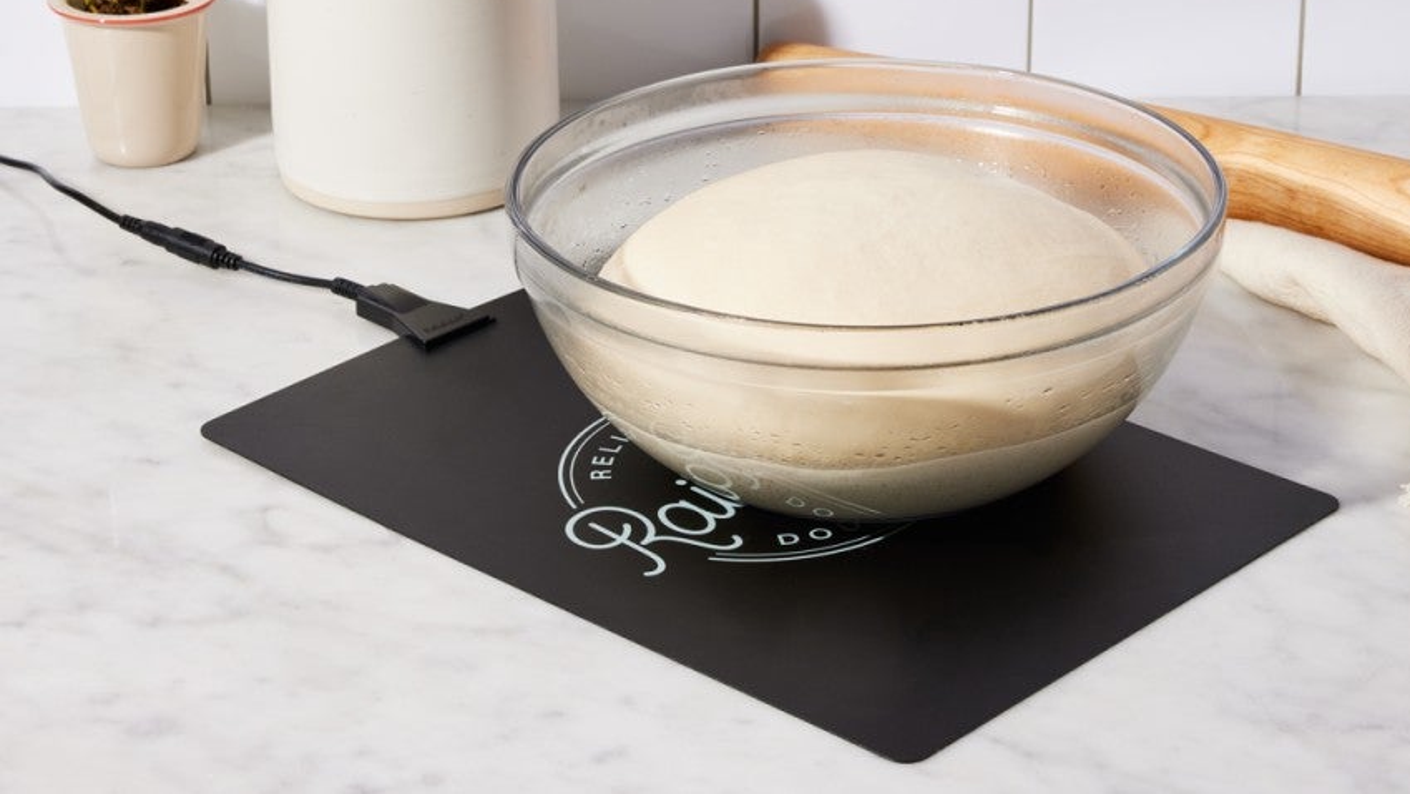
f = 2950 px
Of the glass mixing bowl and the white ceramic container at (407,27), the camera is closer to the glass mixing bowl.
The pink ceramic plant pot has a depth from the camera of 52.1 inches.
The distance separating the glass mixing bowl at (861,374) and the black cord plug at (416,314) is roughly 11.1 inches.
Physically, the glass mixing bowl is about 9.1 inches in length.
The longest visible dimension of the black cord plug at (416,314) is 2.5 inches.
